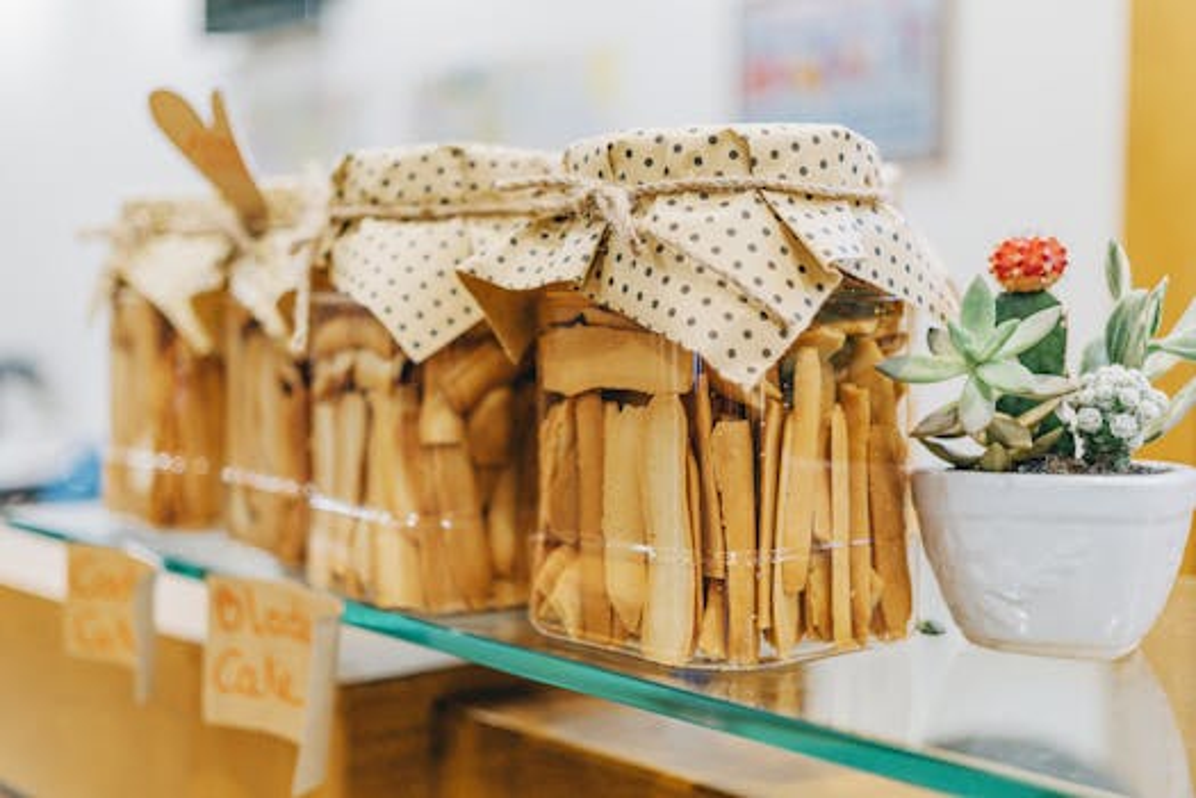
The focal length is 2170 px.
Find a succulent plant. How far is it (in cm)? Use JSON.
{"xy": [982, 359], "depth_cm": 77.5}
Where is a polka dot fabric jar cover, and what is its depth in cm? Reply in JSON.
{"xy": [718, 235], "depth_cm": 77.4}
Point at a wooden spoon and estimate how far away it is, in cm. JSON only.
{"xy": [213, 153], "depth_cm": 103.6}
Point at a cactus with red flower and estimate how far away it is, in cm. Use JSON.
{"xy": [1028, 299], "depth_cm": 80.4}
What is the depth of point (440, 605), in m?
0.913
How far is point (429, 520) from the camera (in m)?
0.923
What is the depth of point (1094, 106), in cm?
147.9
